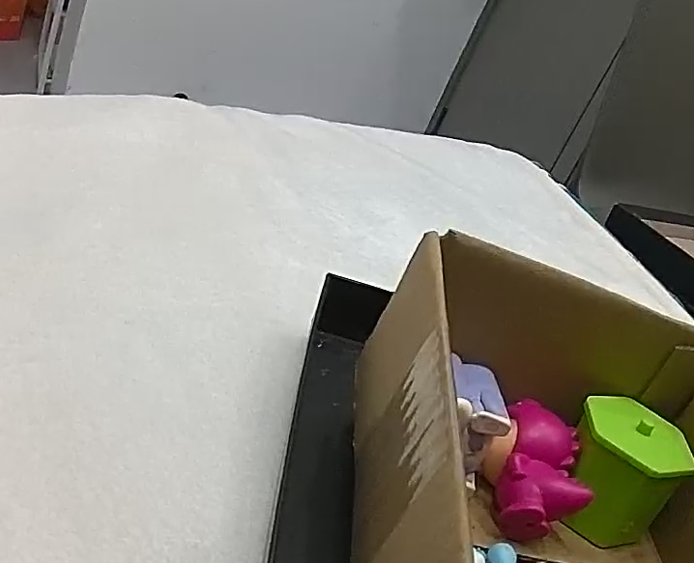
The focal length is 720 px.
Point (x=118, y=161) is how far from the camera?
0.479 m
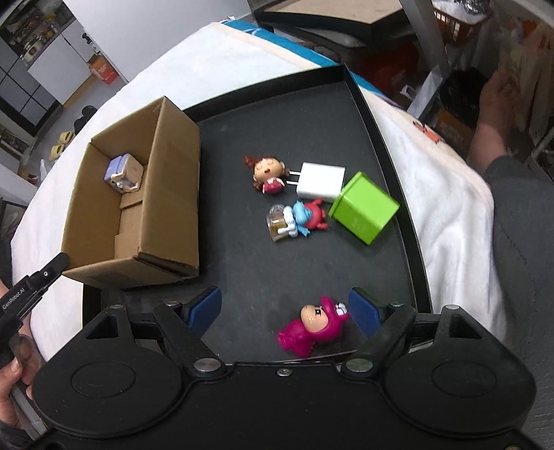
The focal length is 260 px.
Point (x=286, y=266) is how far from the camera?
0.262 m
